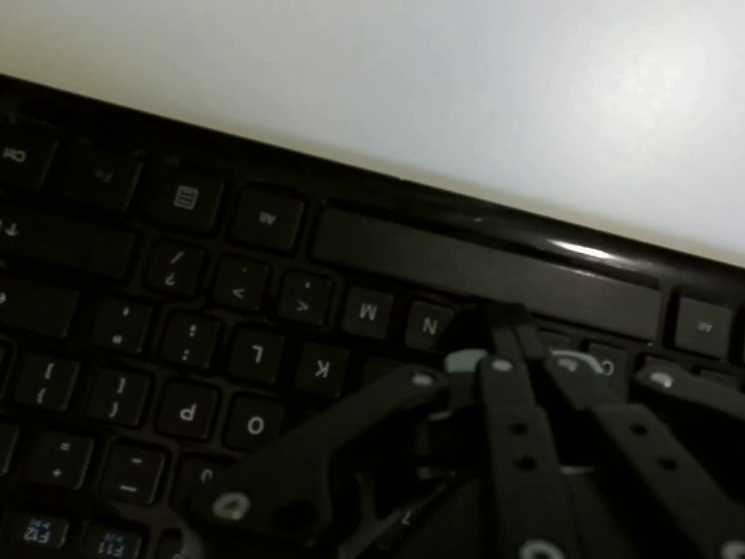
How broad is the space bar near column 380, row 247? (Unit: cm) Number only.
1.5

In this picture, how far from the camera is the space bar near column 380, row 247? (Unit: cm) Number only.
17.0

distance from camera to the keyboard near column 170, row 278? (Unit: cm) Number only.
16.1

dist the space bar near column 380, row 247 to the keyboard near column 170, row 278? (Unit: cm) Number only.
6.1

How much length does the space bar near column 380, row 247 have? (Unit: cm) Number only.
10.9

